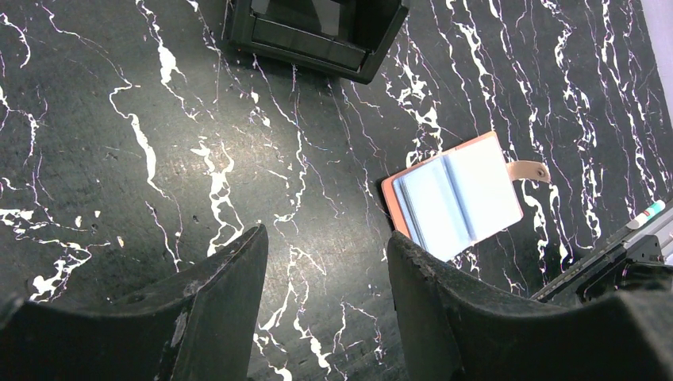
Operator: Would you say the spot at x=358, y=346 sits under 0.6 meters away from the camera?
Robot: yes
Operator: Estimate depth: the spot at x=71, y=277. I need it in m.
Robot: 0.22
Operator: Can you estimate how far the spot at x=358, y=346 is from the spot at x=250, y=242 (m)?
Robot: 0.23
